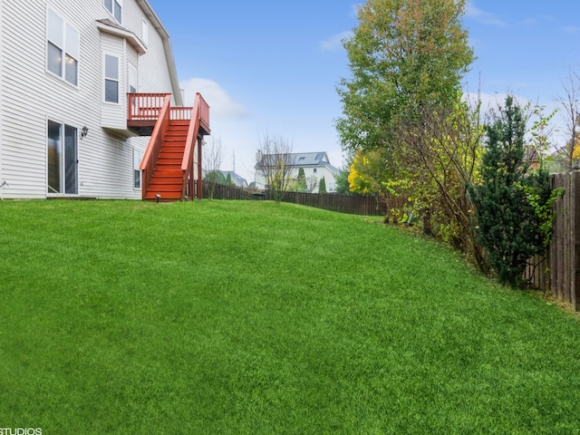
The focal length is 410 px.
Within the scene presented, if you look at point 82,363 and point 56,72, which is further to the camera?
point 56,72

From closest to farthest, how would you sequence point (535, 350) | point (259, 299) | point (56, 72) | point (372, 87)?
point (535, 350), point (259, 299), point (56, 72), point (372, 87)

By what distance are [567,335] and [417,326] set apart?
1484mm

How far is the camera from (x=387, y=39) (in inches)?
700

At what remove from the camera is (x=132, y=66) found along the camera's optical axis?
15094 mm

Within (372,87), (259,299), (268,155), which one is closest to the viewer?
(259,299)

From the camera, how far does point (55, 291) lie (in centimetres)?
431

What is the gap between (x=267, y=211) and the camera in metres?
11.7

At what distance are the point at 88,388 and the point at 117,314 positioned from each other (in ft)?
3.51

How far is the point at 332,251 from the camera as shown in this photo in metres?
6.75

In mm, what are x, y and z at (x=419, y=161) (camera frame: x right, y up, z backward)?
(2628, 1134, -8312)

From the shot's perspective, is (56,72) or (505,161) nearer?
(505,161)

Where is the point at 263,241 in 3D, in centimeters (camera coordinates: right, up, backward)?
(-45, -41, -694)

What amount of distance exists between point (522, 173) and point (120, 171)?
1321 centimetres

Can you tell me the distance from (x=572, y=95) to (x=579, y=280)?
1071cm

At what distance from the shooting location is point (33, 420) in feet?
8.90

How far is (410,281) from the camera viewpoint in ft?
18.0

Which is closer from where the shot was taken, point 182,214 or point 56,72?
point 182,214

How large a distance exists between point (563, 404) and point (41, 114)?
11.6 metres

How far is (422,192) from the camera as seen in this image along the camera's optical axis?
8.76 m

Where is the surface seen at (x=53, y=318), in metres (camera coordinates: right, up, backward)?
(-2.20, -0.94, -3.81)

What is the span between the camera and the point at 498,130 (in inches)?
229

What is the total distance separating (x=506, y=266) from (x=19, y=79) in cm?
1071
